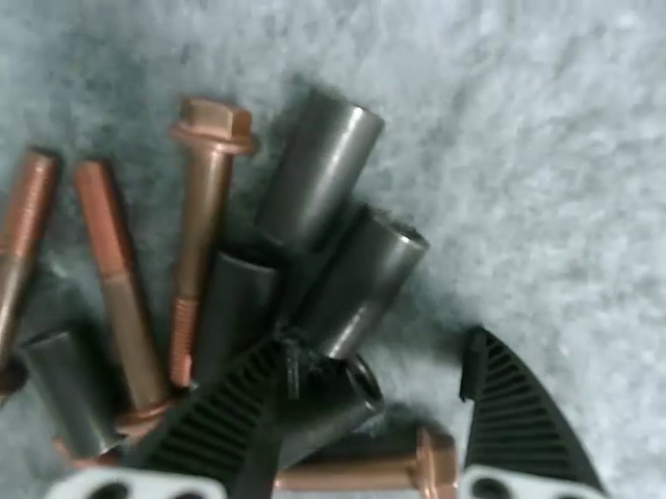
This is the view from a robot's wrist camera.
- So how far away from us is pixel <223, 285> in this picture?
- Approximately 0.112 meters
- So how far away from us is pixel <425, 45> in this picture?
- Approximately 0.109 meters
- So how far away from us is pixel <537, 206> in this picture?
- Approximately 0.114 meters
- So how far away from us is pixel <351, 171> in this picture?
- Approximately 0.106 meters
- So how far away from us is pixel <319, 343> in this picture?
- Approximately 0.112 meters
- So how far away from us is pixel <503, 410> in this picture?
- Approximately 0.093 meters
